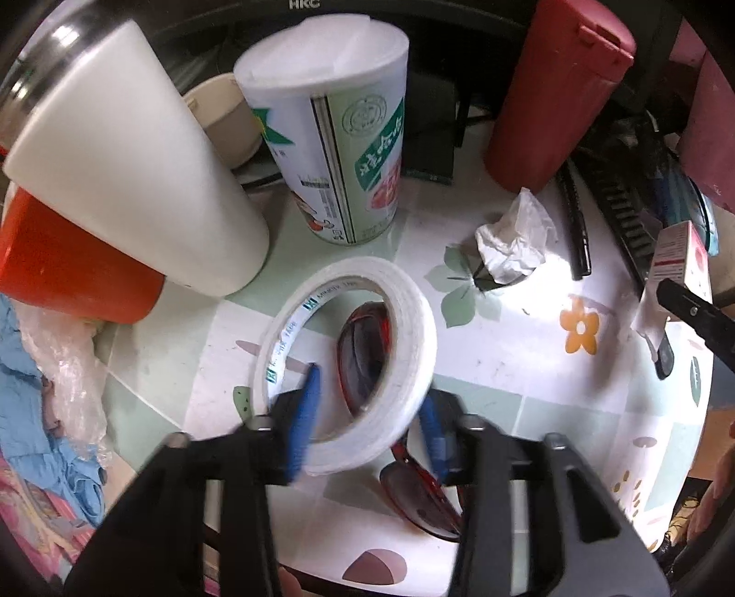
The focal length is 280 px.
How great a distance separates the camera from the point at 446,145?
186 millimetres

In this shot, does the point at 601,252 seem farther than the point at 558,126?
Yes

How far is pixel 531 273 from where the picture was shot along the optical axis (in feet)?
0.535

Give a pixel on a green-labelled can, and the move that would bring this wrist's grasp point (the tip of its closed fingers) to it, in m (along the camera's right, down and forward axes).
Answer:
(340,138), offset (-0.009, -0.092, -0.042)

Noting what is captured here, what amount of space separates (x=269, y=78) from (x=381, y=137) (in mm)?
49

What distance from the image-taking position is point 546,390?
0.150 m

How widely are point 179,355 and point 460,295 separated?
19.5 centimetres

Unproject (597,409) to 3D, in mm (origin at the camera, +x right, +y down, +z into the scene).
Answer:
(168, 80, 142)

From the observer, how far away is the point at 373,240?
0.180 m

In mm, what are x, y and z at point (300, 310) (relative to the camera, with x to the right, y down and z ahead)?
(-36, 6, 153)

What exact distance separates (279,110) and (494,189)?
0.554ft

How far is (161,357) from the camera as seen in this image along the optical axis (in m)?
0.167

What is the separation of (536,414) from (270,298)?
0.613 ft

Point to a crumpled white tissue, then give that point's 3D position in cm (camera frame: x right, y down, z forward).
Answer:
(515, 244), at (9.4, -3.5, 15.9)

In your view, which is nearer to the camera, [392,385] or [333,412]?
[392,385]

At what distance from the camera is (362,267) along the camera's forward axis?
0.426 ft

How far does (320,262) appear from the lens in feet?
0.584

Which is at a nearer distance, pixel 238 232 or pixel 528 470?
pixel 528 470

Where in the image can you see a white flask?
[133,184]

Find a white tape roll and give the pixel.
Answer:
[404, 349]

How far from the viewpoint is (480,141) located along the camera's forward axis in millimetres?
199

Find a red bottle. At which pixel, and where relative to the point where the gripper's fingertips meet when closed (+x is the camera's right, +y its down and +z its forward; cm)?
(551, 92), offset (9.7, -14.3, -3.7)

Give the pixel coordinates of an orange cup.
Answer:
(65, 271)
